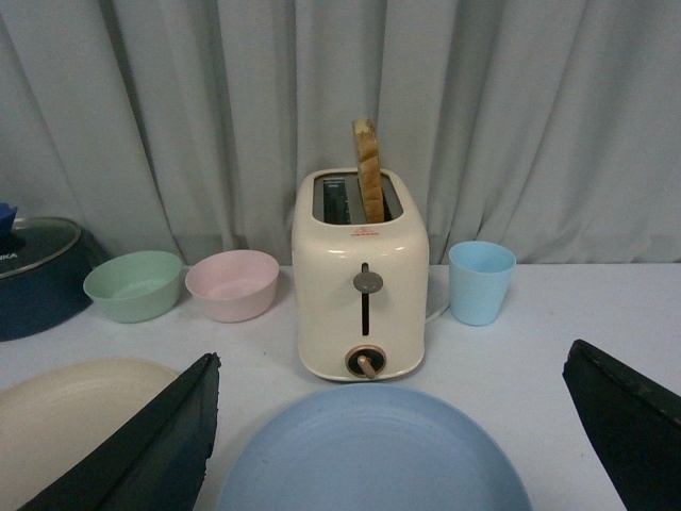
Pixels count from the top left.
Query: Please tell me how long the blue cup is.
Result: 0.097 meters.
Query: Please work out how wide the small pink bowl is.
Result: 0.108 meters.
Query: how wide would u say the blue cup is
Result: 0.064 meters.
